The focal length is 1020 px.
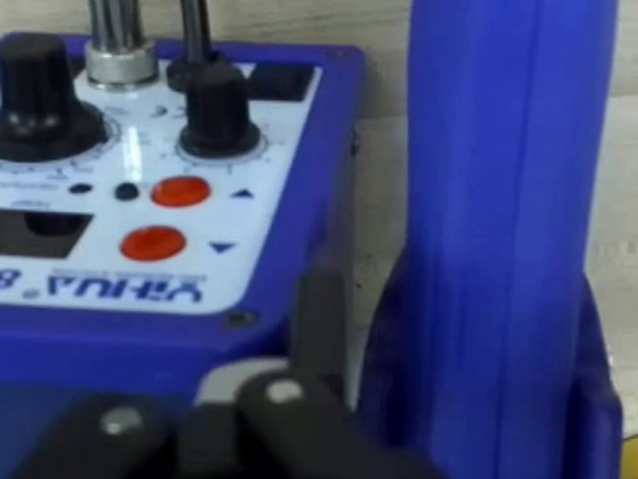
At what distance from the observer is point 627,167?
0.28 m

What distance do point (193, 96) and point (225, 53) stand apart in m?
0.05

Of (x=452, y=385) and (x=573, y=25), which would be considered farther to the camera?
(x=452, y=385)

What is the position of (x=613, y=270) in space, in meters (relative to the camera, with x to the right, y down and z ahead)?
(0.088, 0.009, 0.300)

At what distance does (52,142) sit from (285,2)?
0.09 metres

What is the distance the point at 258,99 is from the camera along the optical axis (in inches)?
9.64

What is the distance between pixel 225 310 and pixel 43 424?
0.04 metres

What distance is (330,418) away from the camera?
0.381ft

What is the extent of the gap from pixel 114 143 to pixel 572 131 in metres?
0.10

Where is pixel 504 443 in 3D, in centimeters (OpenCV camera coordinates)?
(3.4, 3.7, 18.6)

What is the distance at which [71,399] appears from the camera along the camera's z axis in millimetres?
166

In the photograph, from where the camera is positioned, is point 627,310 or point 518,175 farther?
point 627,310

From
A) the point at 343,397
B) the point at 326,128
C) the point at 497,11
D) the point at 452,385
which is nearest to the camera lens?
the point at 343,397

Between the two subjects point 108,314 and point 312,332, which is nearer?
point 312,332

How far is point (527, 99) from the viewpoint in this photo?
16.2 centimetres

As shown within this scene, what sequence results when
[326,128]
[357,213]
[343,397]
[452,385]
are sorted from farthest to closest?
[357,213], [326,128], [452,385], [343,397]

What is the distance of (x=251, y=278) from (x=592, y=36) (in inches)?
2.73

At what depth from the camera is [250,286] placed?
17.5 cm

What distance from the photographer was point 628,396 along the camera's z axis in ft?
1.06

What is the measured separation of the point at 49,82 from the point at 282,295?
79 millimetres

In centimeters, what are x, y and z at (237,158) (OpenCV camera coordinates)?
(-1.7, -1.7, 21.8)

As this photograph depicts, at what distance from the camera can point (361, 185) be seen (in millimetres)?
297

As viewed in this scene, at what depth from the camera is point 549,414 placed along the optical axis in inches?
7.30
